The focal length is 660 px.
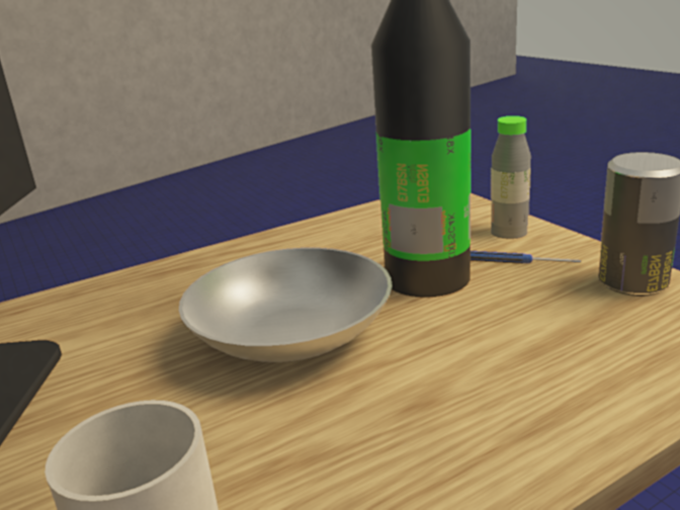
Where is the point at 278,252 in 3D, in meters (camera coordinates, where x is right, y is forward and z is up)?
(-0.060, 0.656, 0.003)

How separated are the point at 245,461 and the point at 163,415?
0.084m

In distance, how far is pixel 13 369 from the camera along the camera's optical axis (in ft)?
1.835

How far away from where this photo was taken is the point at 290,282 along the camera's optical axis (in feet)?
2.130

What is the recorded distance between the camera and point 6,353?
0.585 metres

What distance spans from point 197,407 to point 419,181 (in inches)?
10.49

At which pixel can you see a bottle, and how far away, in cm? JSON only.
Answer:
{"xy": [510, 180], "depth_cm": 71.6}

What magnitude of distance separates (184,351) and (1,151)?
290 mm

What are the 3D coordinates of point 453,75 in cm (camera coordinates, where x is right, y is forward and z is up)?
(9.7, 55.3, 15.3)

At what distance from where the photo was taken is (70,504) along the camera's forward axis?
0.322 m

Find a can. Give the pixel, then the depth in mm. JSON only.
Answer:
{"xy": [641, 223], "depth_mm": 567}

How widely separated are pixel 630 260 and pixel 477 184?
2.282 meters

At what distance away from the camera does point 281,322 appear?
1.985 feet

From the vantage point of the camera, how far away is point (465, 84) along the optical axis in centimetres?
56.8

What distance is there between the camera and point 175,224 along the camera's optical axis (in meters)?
2.660

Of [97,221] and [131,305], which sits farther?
[97,221]

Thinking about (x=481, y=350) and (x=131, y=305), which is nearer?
(x=481, y=350)

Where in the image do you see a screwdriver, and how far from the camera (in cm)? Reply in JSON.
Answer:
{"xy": [511, 257], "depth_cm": 68.0}

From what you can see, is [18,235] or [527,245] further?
[18,235]

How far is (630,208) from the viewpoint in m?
0.567
